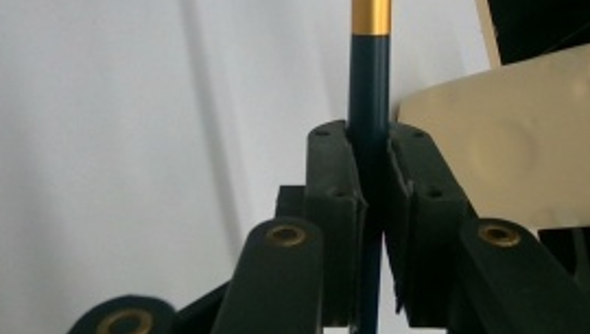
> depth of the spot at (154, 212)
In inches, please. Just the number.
6.3
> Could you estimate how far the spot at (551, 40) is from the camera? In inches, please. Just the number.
64.6
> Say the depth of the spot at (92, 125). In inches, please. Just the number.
5.9
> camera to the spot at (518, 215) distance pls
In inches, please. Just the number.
8.9
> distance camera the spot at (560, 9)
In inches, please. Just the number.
65.2
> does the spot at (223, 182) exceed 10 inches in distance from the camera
nope
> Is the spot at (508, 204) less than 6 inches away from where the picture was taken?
nope
